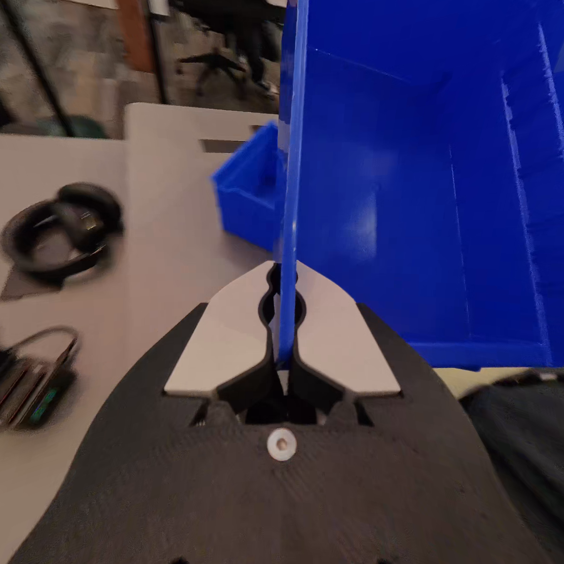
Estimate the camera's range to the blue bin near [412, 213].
Looks like 22.0 cm.
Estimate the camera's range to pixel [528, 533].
Looks like 4.2 cm.
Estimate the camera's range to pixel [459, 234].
Looks like 22.7 cm.
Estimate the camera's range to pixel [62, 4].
Looks like 241.6 cm.
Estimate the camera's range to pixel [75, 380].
Looks like 32.6 cm.
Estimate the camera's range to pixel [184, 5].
Looks like 181.4 cm.
